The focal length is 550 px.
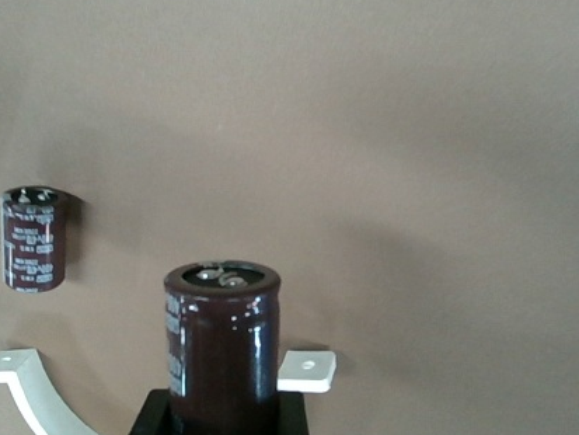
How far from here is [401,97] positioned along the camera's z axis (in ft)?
0.741

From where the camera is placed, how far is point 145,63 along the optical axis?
9.39 inches

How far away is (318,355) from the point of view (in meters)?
0.267

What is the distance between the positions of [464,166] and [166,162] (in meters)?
0.132

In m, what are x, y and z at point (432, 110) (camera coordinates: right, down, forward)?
(0.058, -0.043, 0.226)

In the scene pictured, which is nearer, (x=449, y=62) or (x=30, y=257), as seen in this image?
(x=449, y=62)

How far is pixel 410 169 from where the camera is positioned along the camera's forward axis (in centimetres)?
23.5

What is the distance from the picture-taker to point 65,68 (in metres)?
0.245

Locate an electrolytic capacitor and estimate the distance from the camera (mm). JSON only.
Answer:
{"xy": [222, 378], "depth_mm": 132}

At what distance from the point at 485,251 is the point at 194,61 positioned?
0.152 metres

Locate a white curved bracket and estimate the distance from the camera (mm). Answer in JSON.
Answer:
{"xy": [35, 403], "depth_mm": 296}

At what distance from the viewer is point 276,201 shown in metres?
0.250

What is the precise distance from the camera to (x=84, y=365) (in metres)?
0.305

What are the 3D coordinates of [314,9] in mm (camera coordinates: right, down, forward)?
(10, -83, 220)

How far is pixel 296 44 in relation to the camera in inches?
8.88

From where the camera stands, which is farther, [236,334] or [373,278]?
[373,278]

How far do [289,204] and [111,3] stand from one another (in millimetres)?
117

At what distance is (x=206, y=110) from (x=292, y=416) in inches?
5.73

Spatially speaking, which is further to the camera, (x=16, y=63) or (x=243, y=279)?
(x=16, y=63)
